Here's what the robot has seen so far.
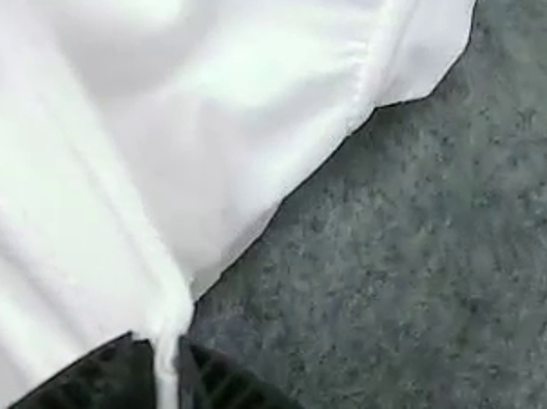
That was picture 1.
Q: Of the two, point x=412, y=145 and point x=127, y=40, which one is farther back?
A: point x=412, y=145
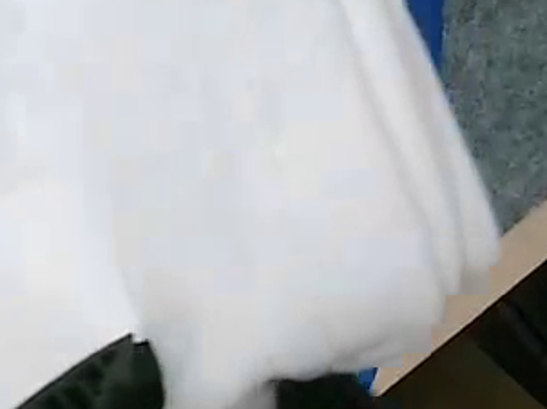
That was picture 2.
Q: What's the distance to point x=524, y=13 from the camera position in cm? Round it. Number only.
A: 24
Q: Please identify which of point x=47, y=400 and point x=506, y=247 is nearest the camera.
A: point x=47, y=400
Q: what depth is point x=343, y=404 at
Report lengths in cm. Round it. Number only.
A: 12
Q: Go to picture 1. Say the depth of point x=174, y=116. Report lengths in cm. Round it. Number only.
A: 20
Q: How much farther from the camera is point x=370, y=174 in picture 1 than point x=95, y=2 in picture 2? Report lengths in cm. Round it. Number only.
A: 7
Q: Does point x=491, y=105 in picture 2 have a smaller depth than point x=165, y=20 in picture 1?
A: No.
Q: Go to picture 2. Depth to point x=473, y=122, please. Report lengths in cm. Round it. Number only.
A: 25
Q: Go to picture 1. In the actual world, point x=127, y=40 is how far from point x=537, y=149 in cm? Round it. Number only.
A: 13
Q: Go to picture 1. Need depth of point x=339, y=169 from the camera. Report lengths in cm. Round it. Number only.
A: 23
